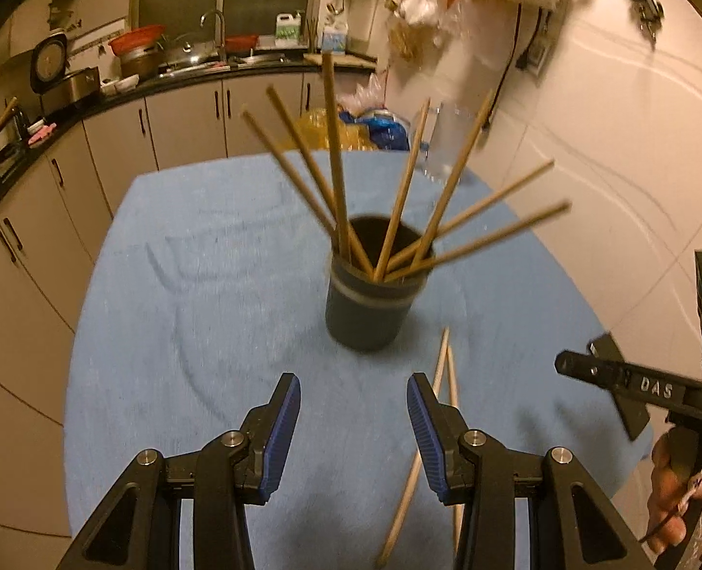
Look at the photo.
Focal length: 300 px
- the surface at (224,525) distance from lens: 1.7 in
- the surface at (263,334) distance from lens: 10.7 in
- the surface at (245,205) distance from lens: 15.8 in
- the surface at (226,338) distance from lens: 10.3 in
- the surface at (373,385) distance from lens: 10.0 in
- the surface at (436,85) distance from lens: 31.9 in
